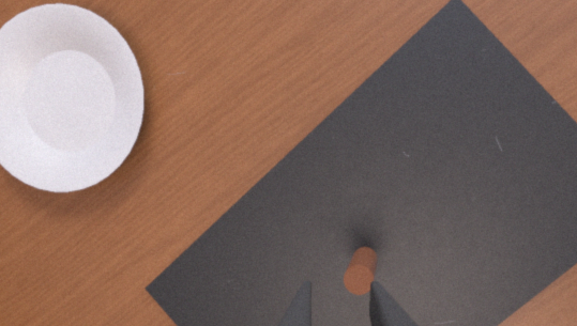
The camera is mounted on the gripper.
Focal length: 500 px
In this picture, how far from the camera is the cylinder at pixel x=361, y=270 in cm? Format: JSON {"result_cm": 32}
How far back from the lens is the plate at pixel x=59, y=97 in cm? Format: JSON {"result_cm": 44}
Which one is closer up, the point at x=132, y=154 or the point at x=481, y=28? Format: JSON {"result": "point at x=481, y=28"}
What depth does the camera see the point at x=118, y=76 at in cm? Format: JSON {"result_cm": 42}
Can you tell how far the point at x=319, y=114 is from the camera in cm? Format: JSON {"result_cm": 39}
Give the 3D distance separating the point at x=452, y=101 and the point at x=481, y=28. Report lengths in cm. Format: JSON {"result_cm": 6}
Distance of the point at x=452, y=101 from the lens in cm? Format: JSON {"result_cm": 37}
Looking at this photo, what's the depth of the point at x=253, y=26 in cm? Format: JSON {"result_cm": 40}
